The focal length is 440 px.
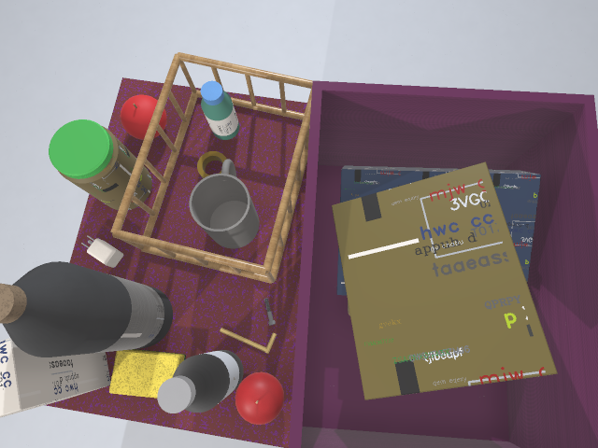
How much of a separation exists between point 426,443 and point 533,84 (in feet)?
4.702

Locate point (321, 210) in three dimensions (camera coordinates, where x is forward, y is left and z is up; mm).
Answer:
(663, -35, 21)

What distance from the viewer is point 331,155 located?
64.1 centimetres

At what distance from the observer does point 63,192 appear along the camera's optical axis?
1.471 meters

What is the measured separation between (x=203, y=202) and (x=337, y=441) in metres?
0.350

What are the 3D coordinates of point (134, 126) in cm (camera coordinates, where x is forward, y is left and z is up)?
(64.6, 24.4, 14.5)

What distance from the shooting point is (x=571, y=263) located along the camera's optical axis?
1.537 feet

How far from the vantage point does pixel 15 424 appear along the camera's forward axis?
4.259ft

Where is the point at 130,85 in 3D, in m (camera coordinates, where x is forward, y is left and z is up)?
(0.722, 0.279, 0.230)

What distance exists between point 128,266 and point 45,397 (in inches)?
8.91

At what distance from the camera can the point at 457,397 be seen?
1.957 ft

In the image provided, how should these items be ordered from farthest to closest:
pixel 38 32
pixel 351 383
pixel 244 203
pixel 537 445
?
pixel 38 32 > pixel 244 203 > pixel 351 383 > pixel 537 445

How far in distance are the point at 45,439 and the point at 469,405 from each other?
1.262 metres

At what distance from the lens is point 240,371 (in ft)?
1.916

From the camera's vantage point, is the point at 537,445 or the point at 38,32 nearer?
the point at 537,445

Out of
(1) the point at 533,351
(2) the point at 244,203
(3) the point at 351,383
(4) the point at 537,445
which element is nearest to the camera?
(1) the point at 533,351

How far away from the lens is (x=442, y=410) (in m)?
0.593

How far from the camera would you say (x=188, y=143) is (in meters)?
0.696

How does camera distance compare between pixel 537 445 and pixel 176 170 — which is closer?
pixel 537 445

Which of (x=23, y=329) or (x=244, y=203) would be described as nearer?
(x=23, y=329)

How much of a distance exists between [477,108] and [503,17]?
55.45 inches

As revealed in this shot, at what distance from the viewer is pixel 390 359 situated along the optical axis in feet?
1.302

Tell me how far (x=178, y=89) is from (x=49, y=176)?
1.009m
